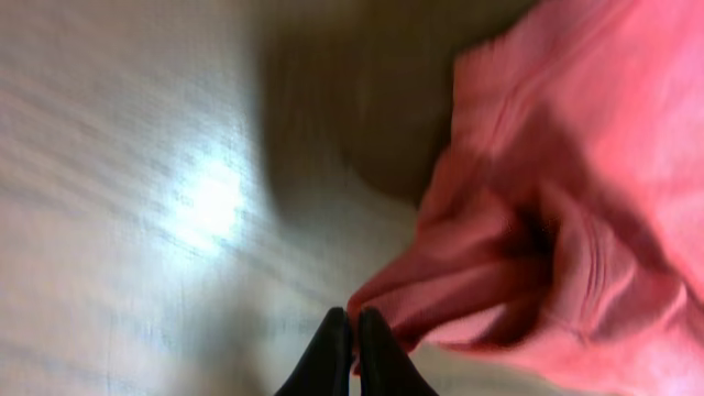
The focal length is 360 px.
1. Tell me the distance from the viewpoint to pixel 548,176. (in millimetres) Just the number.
132
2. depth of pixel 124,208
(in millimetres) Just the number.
120
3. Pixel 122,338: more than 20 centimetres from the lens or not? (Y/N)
N.
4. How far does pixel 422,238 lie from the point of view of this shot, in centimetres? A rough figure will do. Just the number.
13
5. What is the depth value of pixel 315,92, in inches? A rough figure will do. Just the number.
5
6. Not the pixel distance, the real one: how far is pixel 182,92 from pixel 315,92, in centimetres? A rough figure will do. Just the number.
4
